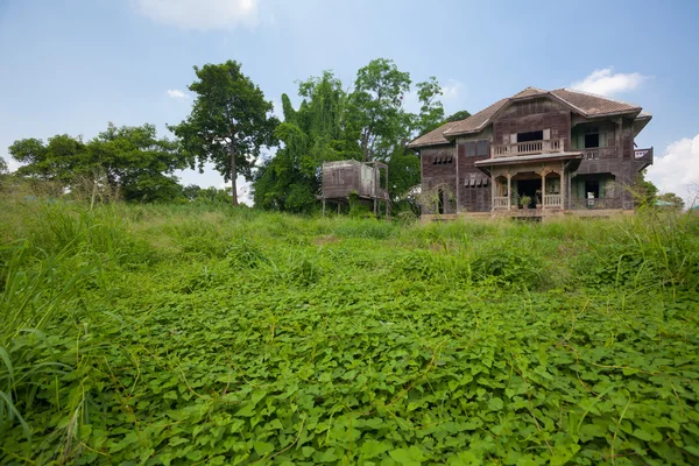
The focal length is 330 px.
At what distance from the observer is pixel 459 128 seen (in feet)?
62.6

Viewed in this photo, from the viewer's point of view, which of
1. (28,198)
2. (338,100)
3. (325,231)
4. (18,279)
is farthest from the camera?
(338,100)

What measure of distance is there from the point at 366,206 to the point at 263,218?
10.3m

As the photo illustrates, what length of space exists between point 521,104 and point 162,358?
1961cm

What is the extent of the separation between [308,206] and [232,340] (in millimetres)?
23660

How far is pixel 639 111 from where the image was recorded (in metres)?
14.5

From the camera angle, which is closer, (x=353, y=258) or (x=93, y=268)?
(x=93, y=268)

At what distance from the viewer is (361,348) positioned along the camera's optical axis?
2465 mm

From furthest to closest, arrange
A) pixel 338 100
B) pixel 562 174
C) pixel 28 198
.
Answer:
pixel 338 100
pixel 562 174
pixel 28 198

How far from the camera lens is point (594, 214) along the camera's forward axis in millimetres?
13859

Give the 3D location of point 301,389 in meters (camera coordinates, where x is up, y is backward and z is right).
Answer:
(-0.96, -1.99, -0.30)

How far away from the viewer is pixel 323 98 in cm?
2566

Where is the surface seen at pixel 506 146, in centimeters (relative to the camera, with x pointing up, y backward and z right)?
(433, -1623, 782)

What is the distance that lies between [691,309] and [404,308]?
2451 mm

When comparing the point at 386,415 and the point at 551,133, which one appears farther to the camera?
the point at 551,133

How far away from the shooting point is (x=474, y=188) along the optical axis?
19125mm

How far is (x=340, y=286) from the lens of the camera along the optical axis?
13.0 feet

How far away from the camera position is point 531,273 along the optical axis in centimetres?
400

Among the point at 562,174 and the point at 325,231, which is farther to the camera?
the point at 562,174

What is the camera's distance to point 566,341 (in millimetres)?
2443

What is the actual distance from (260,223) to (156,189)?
1941cm

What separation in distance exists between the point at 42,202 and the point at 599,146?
2096 centimetres

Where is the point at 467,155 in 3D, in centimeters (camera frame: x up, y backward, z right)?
(455, -1911, 695)
